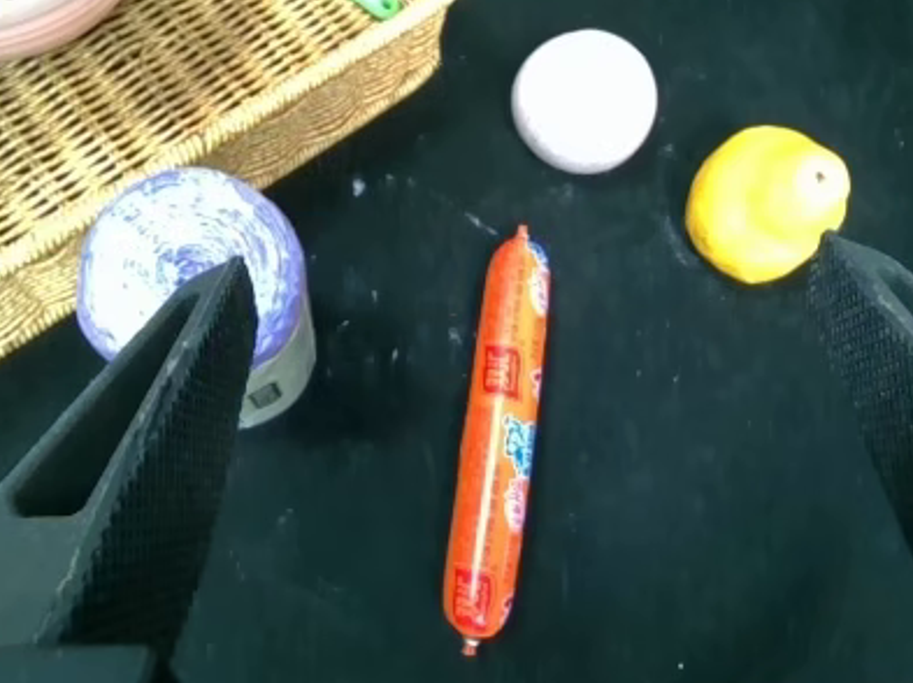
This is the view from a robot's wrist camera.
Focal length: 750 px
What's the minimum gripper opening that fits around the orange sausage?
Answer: 3.0 centimetres
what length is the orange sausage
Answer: 18.0 centimetres
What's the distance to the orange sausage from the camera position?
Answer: 30.1 centimetres
